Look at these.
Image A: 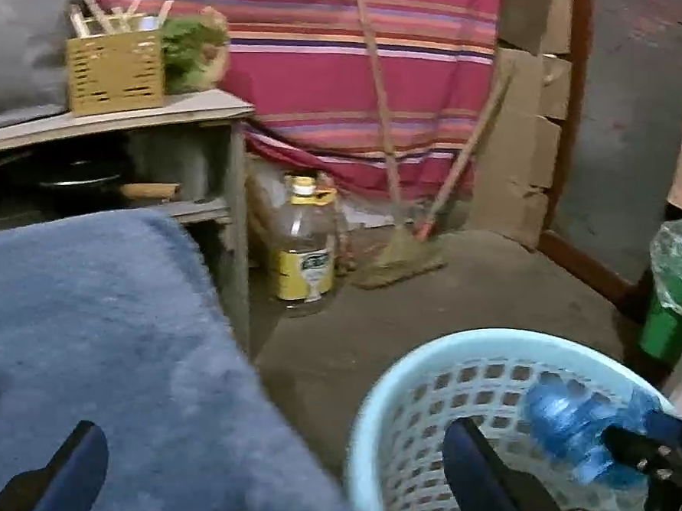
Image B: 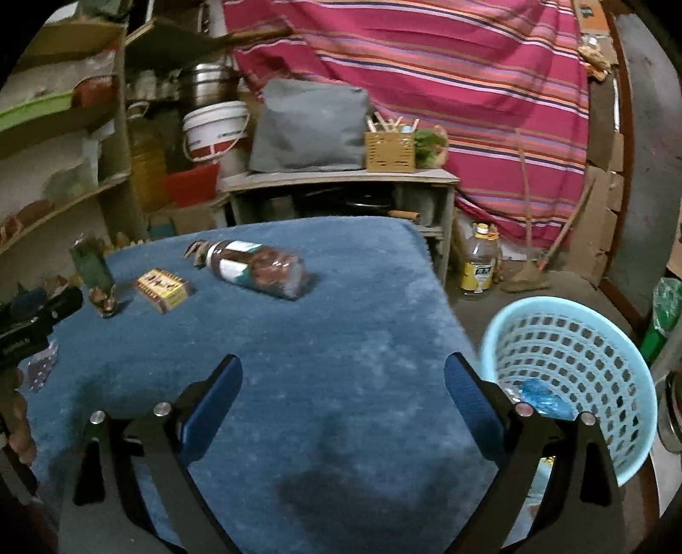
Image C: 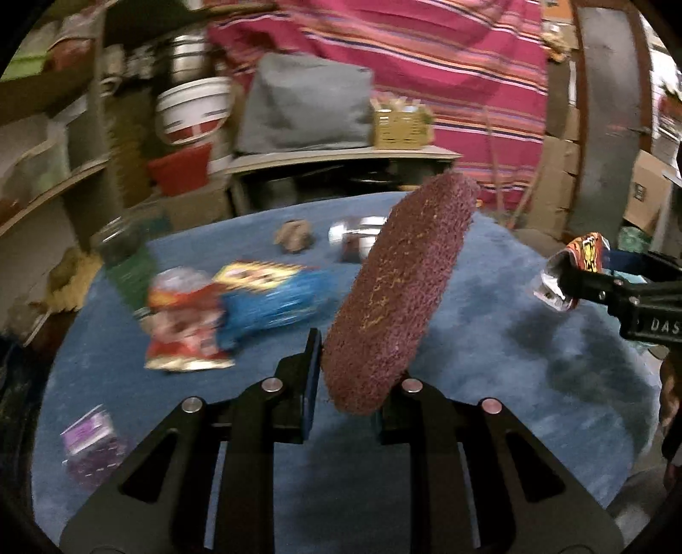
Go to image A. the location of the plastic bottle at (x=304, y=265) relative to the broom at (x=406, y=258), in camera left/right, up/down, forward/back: 321 mm left, 42 mm down and 248 mm back
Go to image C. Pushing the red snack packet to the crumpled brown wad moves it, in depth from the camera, farther
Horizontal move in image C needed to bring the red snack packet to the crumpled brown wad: right.
